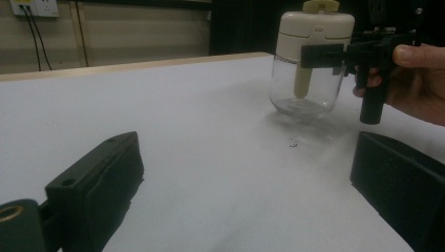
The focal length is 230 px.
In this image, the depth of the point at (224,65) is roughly 51.3 centimeters.
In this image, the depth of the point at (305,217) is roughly 18.4 centimeters.
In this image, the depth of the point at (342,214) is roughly 19.1 centimeters.
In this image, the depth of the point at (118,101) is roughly 31.3 centimeters.
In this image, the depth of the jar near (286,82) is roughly 26.9 centimeters.
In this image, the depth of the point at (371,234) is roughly 17.8 centimeters.
